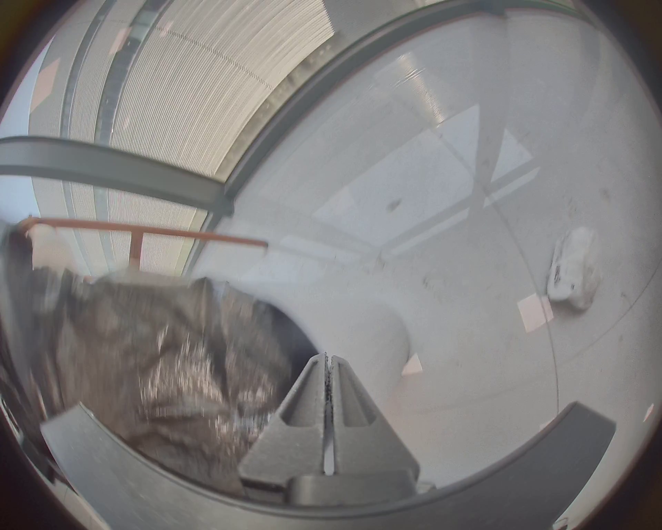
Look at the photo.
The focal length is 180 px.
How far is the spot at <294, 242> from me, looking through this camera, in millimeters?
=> 505 millimeters
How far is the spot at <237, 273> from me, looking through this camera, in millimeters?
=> 713 millimeters
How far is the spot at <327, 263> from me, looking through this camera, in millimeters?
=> 428 millimeters
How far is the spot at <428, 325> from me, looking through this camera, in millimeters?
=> 284 millimeters
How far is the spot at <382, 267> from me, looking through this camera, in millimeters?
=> 351 millimeters
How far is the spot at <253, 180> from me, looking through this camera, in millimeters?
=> 733 millimeters
